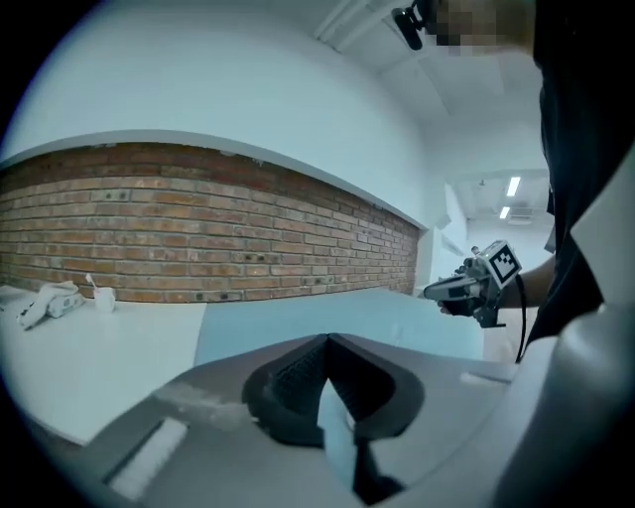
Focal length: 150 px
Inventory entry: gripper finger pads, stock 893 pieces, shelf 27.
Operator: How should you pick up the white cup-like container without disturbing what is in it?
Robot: Grip it gently around its sides, keep it upright, and lift it slowly so that the item sticking out doesn't fall.
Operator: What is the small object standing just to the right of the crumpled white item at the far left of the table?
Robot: It is a small white cup-like container with something sticking out of it.
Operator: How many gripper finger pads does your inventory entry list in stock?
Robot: 893 pieces
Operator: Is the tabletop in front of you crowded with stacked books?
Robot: No, there are no stacked books on the tabletop.
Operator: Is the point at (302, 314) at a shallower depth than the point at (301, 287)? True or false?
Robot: true
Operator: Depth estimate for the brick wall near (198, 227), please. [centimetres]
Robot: around 49.0 cm
